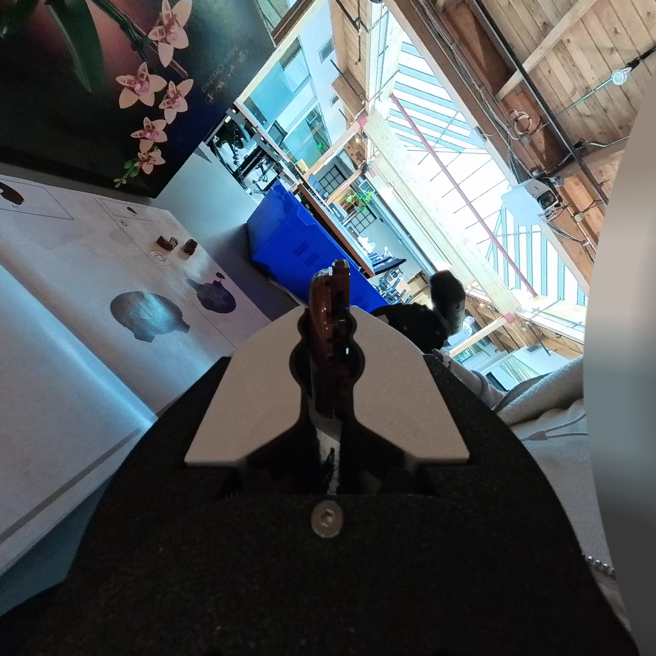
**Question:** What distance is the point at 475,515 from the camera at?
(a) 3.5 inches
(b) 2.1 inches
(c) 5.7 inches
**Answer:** (b)

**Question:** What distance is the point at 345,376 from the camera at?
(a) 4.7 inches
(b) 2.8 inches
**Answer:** (a)

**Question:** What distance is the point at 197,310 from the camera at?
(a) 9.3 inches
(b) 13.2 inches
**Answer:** (a)

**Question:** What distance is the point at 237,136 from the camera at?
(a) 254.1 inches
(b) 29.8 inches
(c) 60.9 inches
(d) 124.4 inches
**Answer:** (d)

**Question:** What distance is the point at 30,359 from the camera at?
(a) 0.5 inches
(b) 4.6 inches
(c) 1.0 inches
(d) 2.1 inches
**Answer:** (b)

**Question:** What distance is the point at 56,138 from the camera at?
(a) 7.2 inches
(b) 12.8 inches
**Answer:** (a)

